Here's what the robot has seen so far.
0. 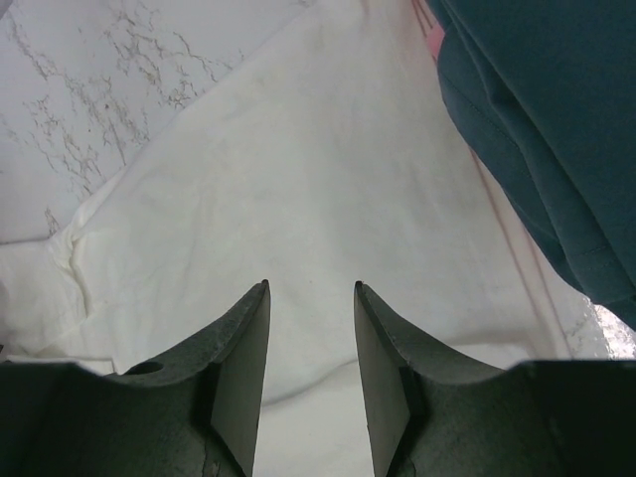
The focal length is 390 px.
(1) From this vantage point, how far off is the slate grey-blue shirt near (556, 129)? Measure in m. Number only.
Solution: 0.143
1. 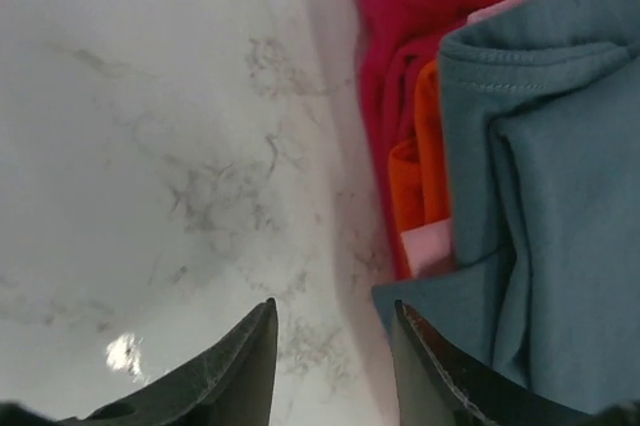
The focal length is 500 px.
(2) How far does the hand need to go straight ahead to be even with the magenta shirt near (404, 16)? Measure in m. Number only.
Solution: 0.077
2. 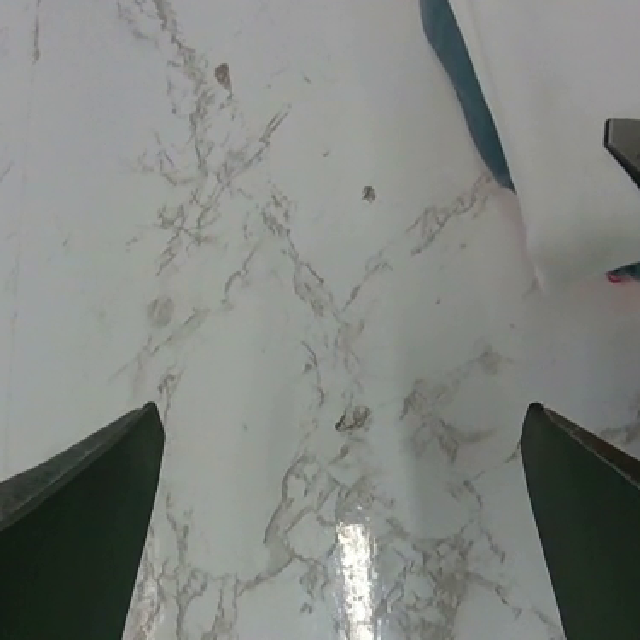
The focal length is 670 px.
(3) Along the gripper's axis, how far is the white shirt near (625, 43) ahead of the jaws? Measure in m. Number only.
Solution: 0.051
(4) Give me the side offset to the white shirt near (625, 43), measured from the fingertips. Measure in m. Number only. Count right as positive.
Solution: +0.058
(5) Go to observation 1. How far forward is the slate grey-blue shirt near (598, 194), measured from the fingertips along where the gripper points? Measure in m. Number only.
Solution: 0.032
